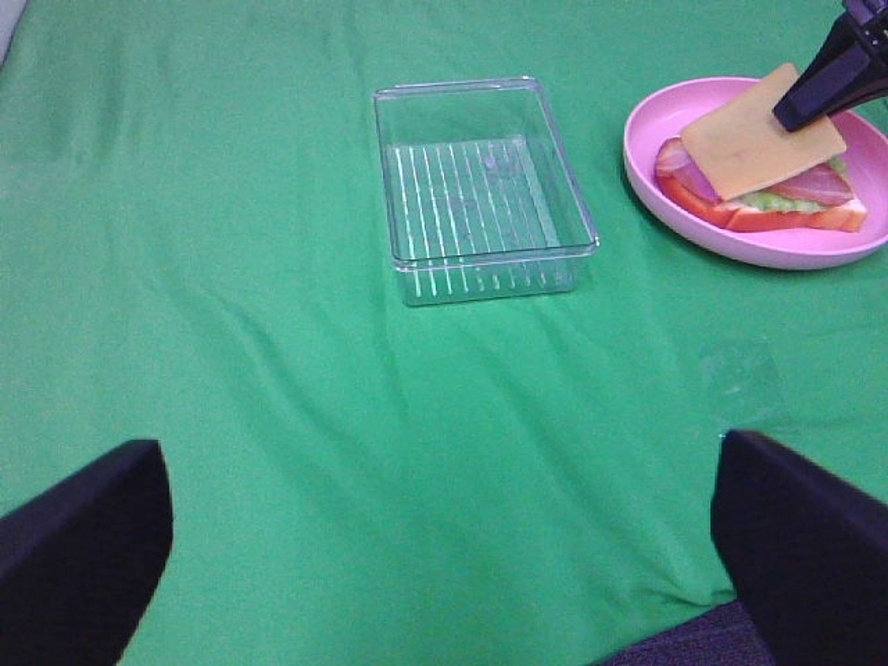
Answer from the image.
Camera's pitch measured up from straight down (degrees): 37
